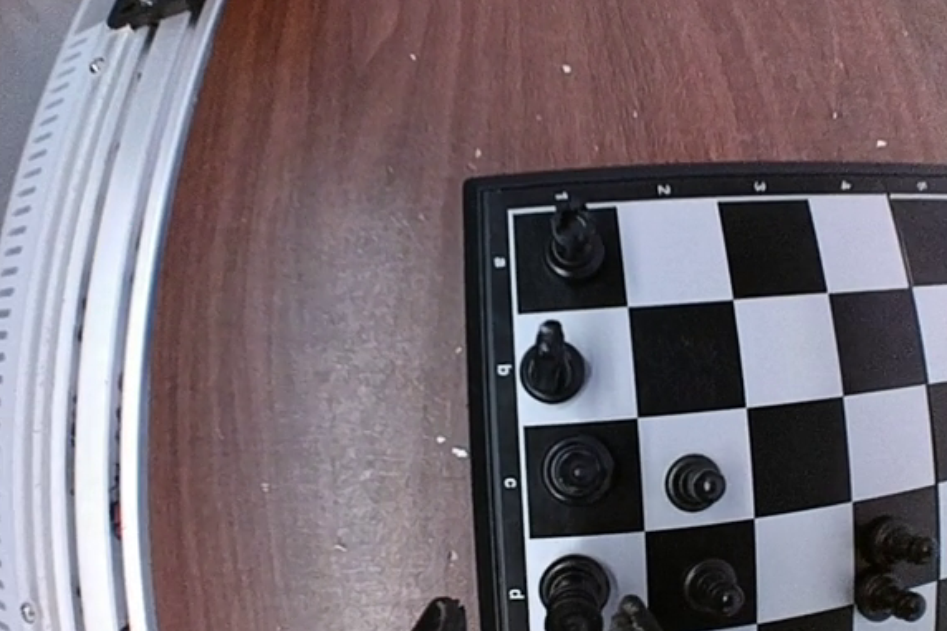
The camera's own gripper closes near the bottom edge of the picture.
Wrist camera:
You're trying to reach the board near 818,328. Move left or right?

Right

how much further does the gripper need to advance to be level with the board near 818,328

3.0 inches

